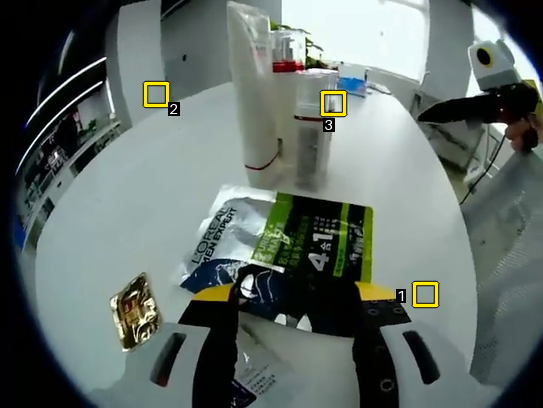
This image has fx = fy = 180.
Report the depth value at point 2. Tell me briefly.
Close to 160.1 cm.

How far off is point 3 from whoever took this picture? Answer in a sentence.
It's about 15.4 cm away.

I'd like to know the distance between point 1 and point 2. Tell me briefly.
approx 299.0 cm

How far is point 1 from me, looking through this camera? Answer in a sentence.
The depth is 10.9 cm.

